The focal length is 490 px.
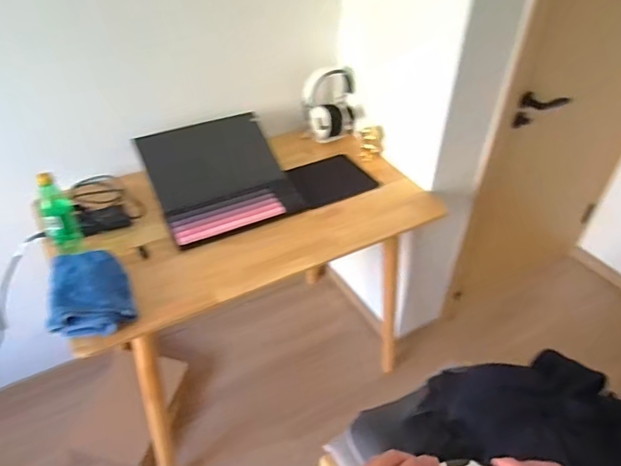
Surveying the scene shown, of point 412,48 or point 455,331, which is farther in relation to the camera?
point 455,331

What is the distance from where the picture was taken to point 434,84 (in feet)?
4.379

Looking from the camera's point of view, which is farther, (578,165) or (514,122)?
(578,165)

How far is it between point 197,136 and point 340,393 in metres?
1.294

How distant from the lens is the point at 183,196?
4.560ft

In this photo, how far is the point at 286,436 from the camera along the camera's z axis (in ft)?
6.631

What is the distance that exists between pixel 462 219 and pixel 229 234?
807mm

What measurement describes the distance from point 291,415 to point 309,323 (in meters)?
0.387

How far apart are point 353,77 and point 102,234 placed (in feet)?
2.959

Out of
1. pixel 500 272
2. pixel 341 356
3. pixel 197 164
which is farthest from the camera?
pixel 341 356

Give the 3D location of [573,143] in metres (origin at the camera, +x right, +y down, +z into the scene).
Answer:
(1.059, -0.359, 1.964)

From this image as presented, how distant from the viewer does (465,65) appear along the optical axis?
124.9 centimetres

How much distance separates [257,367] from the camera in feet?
6.635

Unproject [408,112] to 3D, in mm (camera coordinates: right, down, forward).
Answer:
(291, -358, 1457)

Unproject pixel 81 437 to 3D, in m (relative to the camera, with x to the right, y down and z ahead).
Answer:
(-0.767, 0.684, 1.633)

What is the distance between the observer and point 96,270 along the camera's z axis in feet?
3.456

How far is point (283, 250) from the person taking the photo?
1.213 m

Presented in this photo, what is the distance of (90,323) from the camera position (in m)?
1.003

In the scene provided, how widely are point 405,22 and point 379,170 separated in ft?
1.427

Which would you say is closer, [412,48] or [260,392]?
[412,48]

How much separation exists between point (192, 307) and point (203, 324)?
0.818m

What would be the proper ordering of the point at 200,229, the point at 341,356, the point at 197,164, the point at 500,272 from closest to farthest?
the point at 200,229, the point at 197,164, the point at 500,272, the point at 341,356

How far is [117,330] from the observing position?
3.401ft
